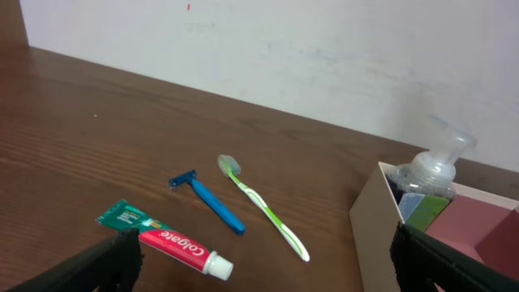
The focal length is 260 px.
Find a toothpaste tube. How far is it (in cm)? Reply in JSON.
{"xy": [123, 217], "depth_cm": 27.3}
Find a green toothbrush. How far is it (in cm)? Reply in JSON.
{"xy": [229, 166], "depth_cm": 38.2}
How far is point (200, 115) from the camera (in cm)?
52.0
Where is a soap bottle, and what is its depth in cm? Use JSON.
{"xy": [424, 177], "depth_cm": 28.6}
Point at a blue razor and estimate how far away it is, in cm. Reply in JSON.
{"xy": [188, 178], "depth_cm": 34.6}
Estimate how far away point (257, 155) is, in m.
0.448
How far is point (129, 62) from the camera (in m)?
0.610
